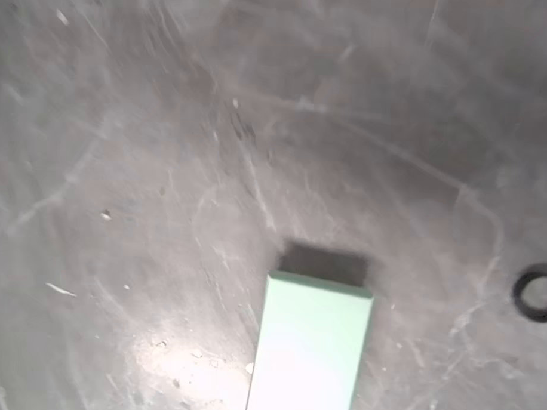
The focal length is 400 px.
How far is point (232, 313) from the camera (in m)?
0.228
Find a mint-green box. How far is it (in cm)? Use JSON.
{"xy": [310, 365], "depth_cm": 19.5}
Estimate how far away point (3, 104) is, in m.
0.237
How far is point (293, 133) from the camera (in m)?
0.212
